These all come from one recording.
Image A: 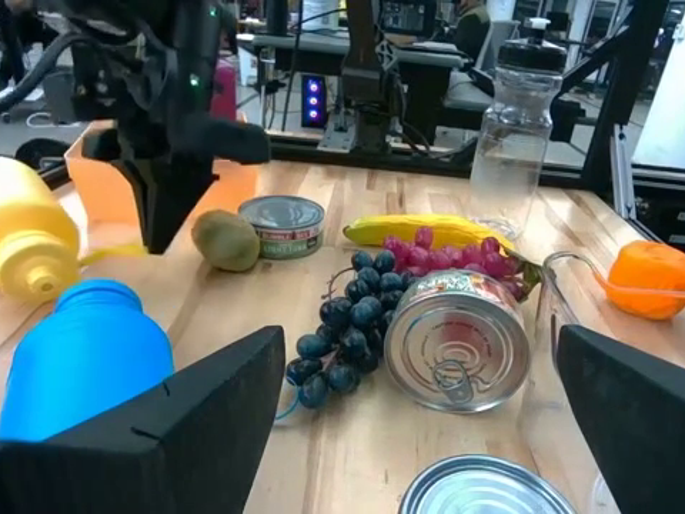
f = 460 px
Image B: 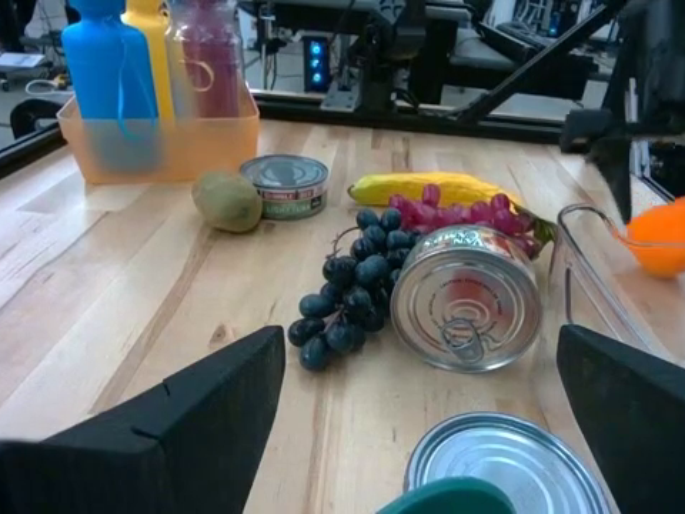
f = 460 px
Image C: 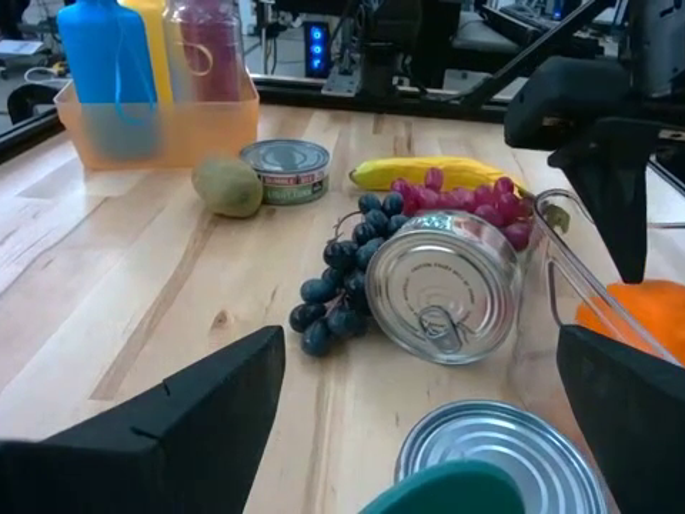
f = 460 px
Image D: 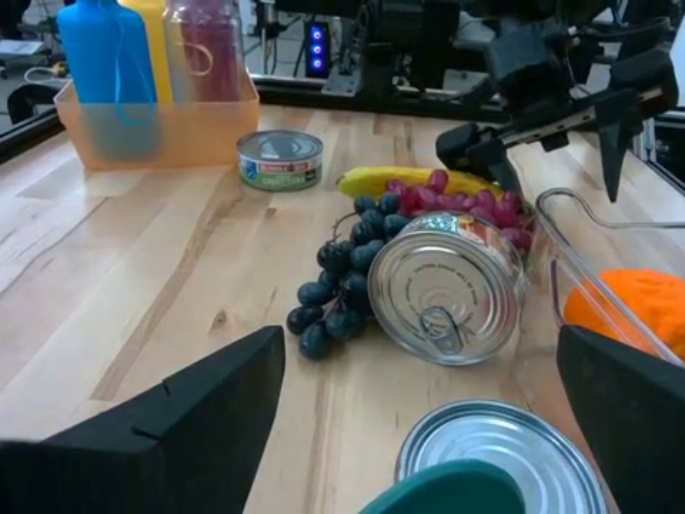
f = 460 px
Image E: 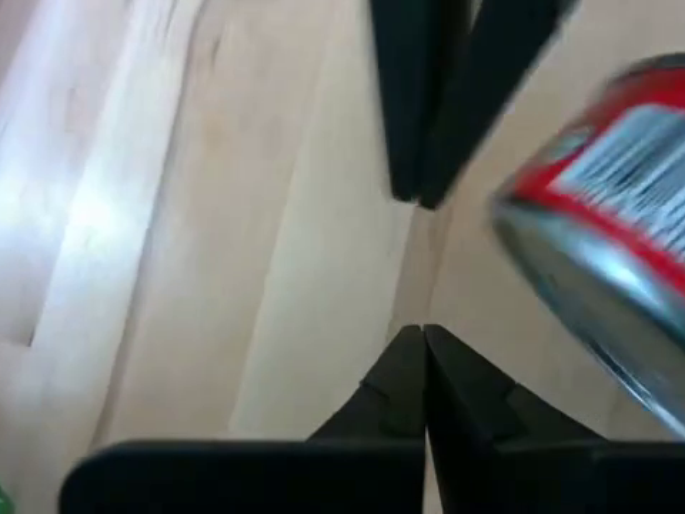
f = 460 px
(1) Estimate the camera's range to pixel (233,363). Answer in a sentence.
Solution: The estimated depth of pixel (233,363) from the camera is 6.1 inches.
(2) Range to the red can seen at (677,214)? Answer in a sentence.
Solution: From where the picture was taken, the red can seen at (677,214) is about 2.0 inches away.
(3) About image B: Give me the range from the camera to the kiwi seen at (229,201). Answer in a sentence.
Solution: From the lens, the kiwi seen at (229,201) is about 15.6 inches away.
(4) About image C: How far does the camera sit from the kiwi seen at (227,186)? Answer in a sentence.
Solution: From where the picture was taken, the kiwi seen at (227,186) is about 15.4 inches away.
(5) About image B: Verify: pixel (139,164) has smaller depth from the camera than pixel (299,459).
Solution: No
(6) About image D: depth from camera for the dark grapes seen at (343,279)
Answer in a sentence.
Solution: From the look of it, the dark grapes seen at (343,279) are 11.3 inches from the camera.
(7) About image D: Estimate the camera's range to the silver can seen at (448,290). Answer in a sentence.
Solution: From the look of it, the silver can seen at (448,290) is 9.6 inches from the camera.
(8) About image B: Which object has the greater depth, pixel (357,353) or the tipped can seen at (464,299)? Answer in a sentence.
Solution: Comparing how far pixel (357,353) and the tipped can seen at (464,299) are from the camera, the farther is pixel (357,353).
